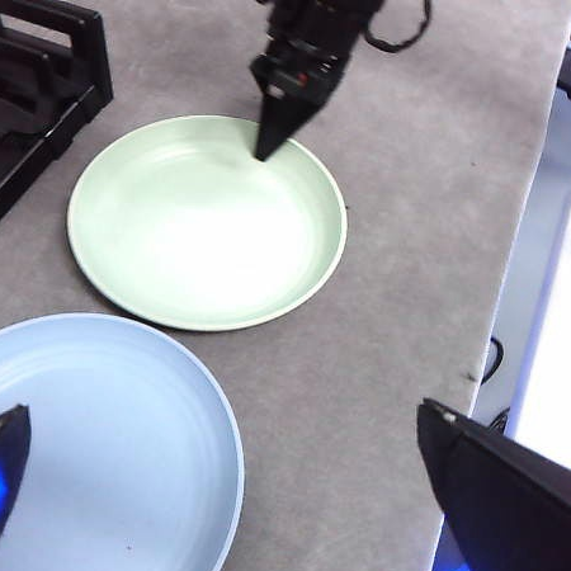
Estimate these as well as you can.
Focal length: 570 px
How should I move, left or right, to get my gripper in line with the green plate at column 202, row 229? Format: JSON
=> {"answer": "left"}
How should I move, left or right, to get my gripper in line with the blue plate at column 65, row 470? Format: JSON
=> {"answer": "left"}
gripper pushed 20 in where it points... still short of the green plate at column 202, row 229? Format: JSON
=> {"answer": false}
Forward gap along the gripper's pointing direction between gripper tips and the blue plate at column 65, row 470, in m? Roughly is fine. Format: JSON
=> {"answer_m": 0.17}
